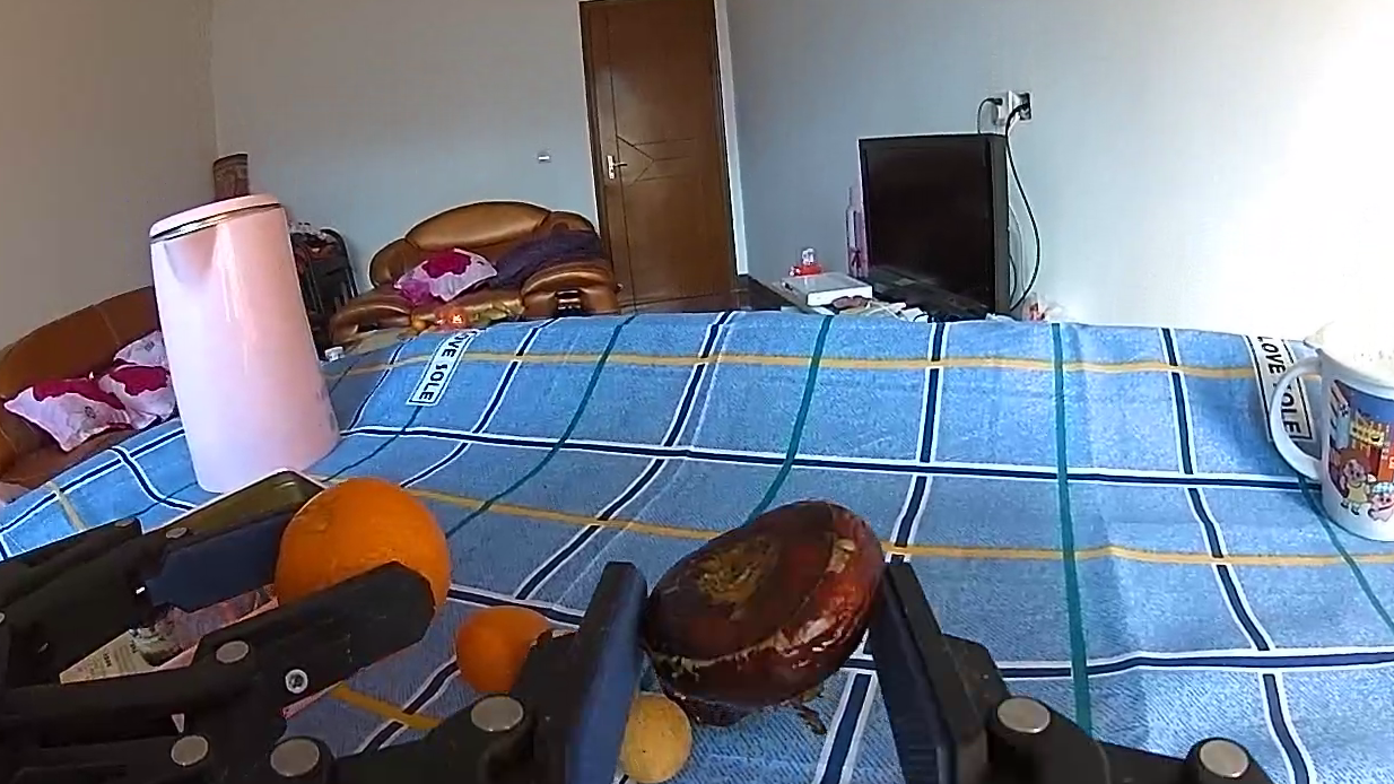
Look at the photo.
**Question:** Can you estimate how wide the dark reddish-brown wrinkled fruit at x=766, y=610 actually is?
**Answer:** 0.041 metres

**Question:** Find the distance between the tall pale pink kettle and the camera.
**Answer:** 0.417 metres

**Question:** Need to know the nearer one: the dark reddish-brown wrinkled fruit at x=766, y=610 or the yellowish fruit at x=660, y=738.
**Answer:** the dark reddish-brown wrinkled fruit

